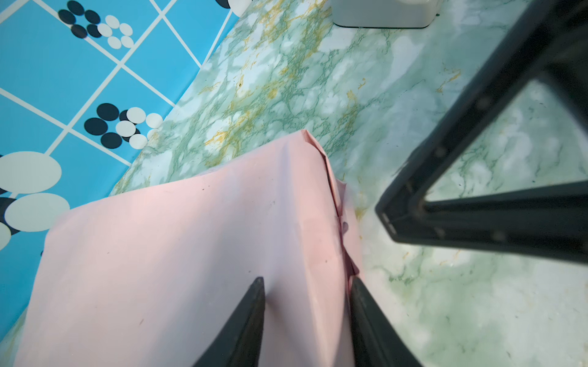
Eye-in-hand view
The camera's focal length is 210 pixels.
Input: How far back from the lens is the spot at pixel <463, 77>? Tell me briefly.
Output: Depth: 0.18 m.
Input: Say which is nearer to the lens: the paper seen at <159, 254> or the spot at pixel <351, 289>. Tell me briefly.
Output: The closer one is the spot at pixel <351, 289>.
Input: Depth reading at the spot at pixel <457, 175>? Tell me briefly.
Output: 0.15 m.
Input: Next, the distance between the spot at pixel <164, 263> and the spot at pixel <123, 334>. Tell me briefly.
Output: I'd say 0.04 m.
